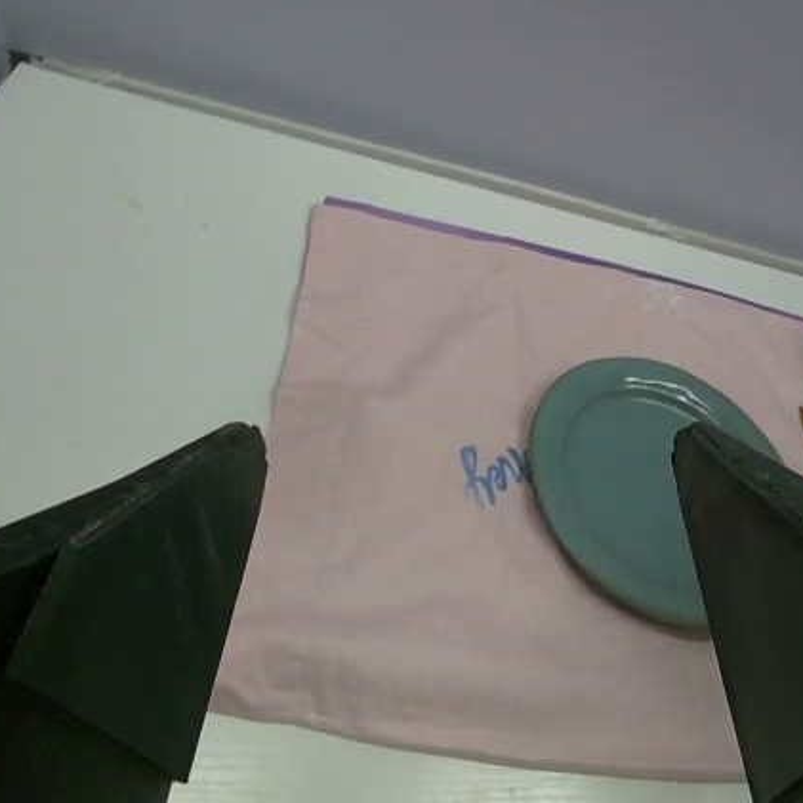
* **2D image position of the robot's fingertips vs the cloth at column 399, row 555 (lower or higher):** higher
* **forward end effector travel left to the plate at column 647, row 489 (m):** 0.18
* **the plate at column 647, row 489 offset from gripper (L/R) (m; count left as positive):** -0.11
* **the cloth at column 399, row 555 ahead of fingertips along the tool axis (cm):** 11
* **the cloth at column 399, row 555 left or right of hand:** left
